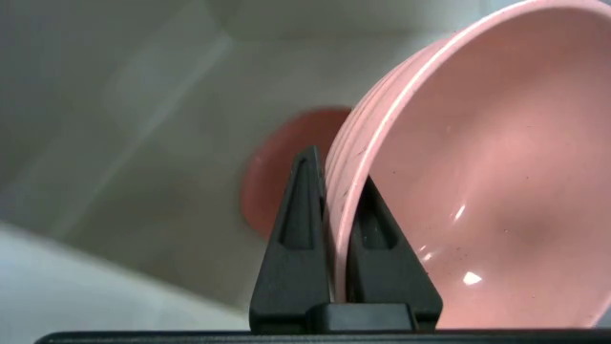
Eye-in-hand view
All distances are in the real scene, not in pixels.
How distant is the spot at pixel <474, 229> from the spot at pixel <192, 204>? No need to be exact. -> 0.36 metres
Along the viewing direction, how far away is the spot at pixel <532, 81>? No need to be exact. -> 0.14 metres
Depth estimate for the spot at pixel <192, 204>, please. No need to be exact. -> 0.43 metres
Using depth, how far is the spot at pixel <430, 134> from the spot at pixel <502, 193>? No need to be exact. -> 0.06 metres
